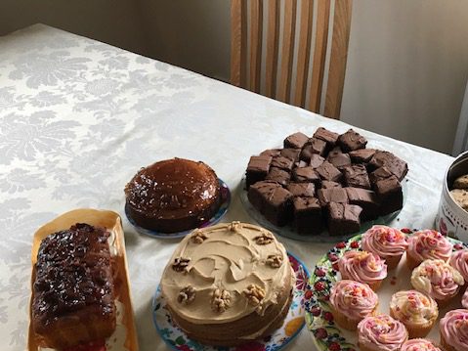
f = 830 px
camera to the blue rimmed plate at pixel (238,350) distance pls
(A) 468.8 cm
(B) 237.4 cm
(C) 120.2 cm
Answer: (C) 120.2 cm
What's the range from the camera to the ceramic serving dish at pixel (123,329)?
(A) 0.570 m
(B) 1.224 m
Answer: (B) 1.224 m
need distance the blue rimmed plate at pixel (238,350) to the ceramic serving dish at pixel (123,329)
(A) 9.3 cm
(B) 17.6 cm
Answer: (B) 17.6 cm
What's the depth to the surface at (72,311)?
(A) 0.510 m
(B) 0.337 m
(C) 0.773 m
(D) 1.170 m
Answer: (D) 1.170 m
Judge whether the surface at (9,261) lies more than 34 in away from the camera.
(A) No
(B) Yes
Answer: (B) Yes
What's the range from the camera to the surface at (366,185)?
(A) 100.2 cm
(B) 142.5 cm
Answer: (B) 142.5 cm
